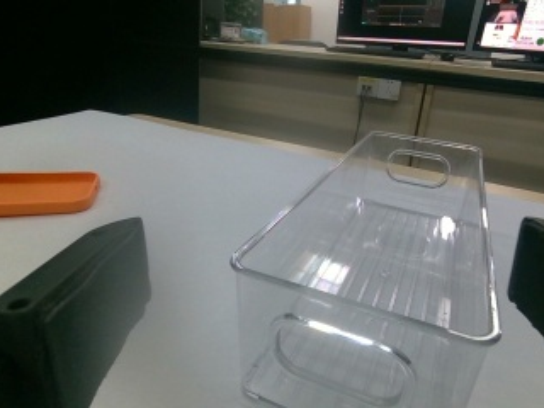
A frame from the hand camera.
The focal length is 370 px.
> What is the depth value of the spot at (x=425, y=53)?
162.3 centimeters.
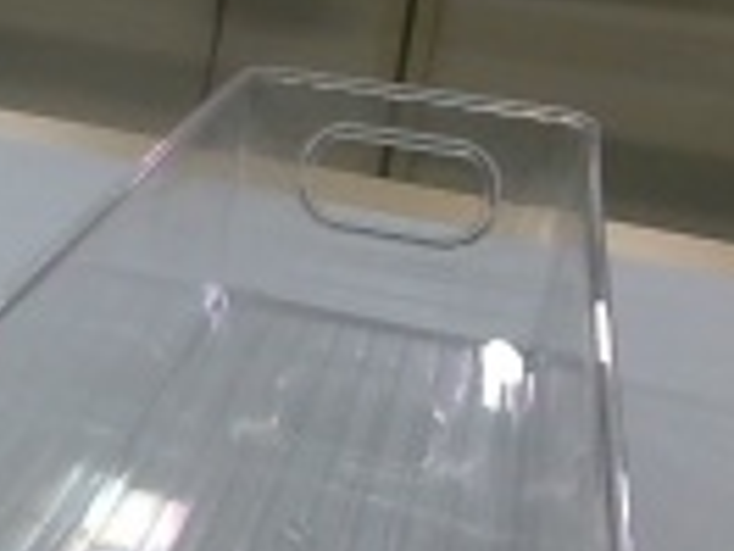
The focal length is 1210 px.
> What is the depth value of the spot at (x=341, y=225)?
38.2 centimeters.
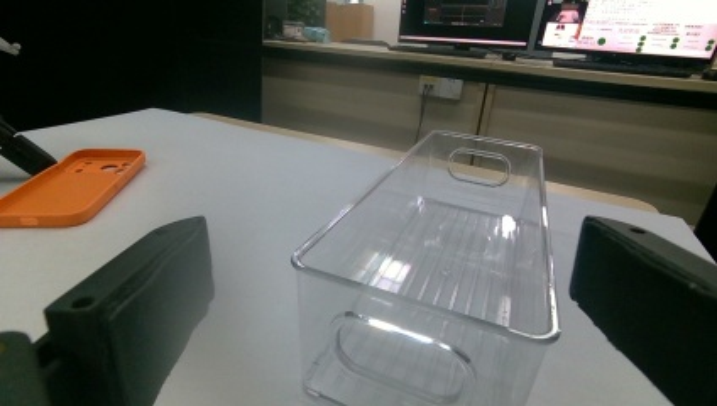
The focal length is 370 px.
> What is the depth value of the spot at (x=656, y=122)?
124.8 centimeters.
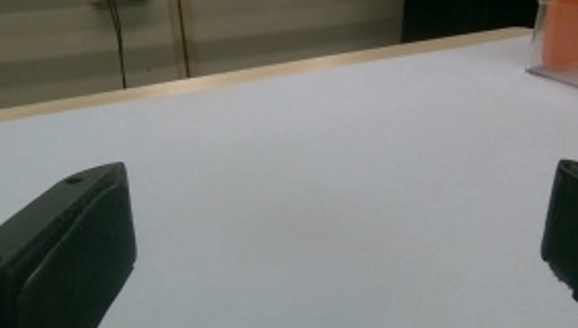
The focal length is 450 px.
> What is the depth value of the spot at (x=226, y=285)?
21.5 centimeters.
